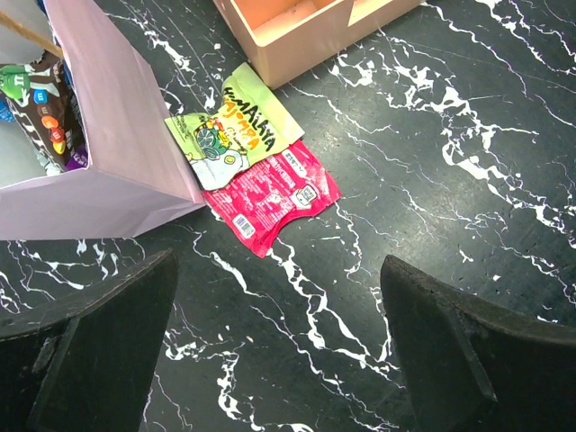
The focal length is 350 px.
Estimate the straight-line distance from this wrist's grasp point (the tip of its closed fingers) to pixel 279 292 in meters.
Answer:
0.195

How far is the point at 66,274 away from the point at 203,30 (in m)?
0.277

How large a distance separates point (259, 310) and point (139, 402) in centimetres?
23.0

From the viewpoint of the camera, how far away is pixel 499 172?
33.0 centimetres

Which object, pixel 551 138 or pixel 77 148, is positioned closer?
pixel 77 148

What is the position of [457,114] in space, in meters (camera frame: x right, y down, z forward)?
(0.167, -0.098, 0.332)

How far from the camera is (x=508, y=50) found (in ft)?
1.086

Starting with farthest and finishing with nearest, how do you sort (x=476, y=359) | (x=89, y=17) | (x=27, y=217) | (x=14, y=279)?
(x=14, y=279) > (x=89, y=17) > (x=27, y=217) > (x=476, y=359)

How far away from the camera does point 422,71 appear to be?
334 mm

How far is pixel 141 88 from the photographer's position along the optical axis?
0.902ft

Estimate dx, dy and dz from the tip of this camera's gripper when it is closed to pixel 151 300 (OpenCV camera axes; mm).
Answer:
(-43, 9, -29)

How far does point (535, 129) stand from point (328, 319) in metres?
0.265

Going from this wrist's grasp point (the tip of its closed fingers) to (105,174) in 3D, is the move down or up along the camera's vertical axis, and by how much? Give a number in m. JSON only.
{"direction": "up", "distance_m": 0.038}

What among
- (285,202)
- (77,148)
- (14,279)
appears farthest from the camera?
(14,279)

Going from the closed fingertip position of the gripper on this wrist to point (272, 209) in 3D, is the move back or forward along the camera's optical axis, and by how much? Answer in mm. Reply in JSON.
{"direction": "forward", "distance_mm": 176}

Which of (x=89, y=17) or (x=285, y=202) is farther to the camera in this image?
(x=285, y=202)

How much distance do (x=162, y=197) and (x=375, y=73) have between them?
233 millimetres

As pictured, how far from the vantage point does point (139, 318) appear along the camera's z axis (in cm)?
11.0

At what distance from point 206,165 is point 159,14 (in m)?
0.163

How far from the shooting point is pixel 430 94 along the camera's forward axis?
1.095 feet

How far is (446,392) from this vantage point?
88mm

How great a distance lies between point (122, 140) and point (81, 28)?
58 millimetres

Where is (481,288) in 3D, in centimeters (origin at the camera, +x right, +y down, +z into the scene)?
(18.8, 6.6, 32.9)

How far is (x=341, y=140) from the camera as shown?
33.7 centimetres

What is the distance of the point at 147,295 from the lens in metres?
0.117

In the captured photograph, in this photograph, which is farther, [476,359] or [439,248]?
[439,248]

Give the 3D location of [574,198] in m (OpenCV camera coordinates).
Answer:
(0.275, -0.019, 0.326)
